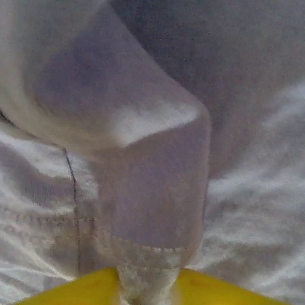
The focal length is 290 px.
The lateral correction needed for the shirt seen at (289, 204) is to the right.
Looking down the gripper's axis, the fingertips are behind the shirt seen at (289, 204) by 0.6 cm.
